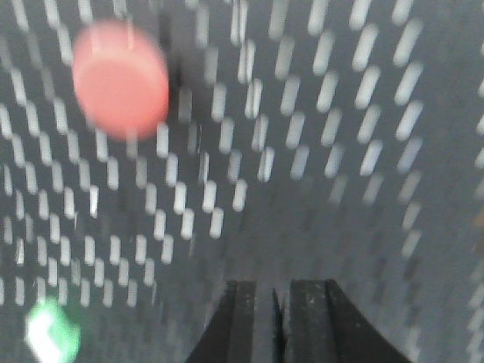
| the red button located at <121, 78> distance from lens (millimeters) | 171 |
